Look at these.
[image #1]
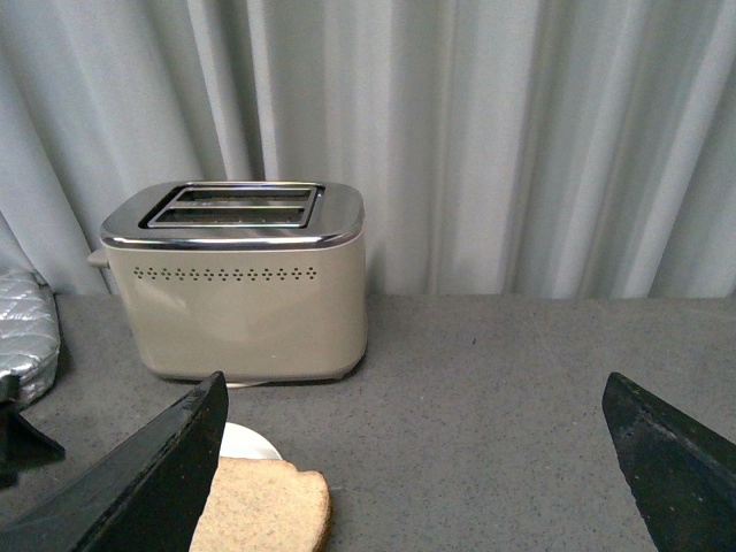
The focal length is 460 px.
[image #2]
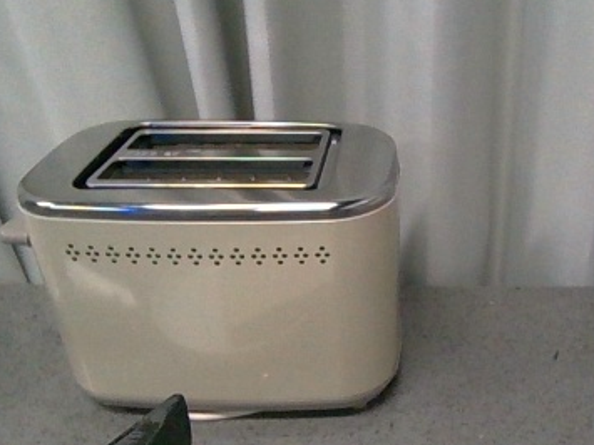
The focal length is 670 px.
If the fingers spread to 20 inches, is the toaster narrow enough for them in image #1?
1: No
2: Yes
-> 2
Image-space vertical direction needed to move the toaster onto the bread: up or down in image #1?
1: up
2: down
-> 2
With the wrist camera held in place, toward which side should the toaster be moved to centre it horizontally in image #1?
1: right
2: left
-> 1
